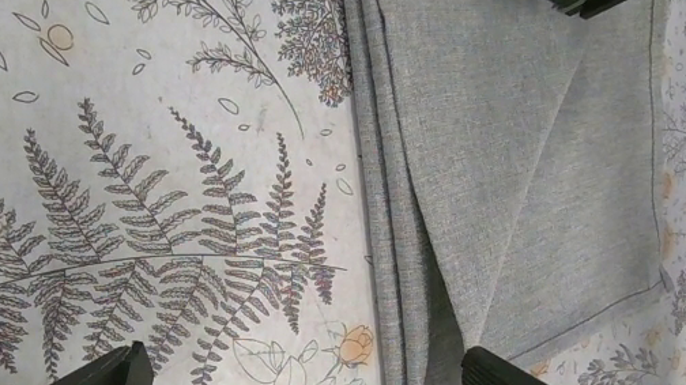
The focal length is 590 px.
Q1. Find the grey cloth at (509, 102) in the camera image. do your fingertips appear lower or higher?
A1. Lower

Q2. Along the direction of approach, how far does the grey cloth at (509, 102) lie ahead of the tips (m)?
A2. 0.167m

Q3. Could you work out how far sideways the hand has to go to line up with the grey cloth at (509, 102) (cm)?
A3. Right by 9.9cm

